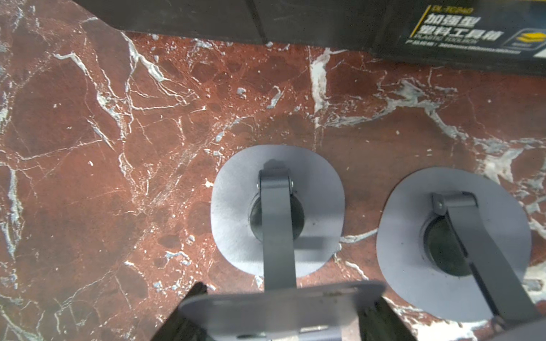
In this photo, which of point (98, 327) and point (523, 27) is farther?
point (98, 327)

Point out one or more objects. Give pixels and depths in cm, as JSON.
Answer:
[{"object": "phone stand", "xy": [278, 204], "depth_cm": 12.0}]

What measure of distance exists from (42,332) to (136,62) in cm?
20.9

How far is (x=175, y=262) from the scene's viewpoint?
18.2 centimetres

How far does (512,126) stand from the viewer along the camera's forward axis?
5.61 inches

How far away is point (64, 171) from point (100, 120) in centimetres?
4.9

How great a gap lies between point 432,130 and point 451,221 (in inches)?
2.11

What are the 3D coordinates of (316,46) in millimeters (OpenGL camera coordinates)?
(30, 79, -161)

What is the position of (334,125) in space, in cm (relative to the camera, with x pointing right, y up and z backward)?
(4.2, 2.9, -16.3)

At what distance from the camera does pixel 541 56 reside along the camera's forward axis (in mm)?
114

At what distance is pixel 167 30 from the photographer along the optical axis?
0.560 feet

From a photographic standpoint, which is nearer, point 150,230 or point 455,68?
point 455,68

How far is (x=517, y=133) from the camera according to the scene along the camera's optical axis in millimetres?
142

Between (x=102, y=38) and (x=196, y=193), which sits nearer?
(x=196, y=193)

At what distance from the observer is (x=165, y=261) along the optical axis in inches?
7.23

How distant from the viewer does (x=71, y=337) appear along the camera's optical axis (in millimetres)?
196

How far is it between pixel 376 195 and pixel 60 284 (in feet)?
0.805

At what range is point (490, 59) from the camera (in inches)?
4.94
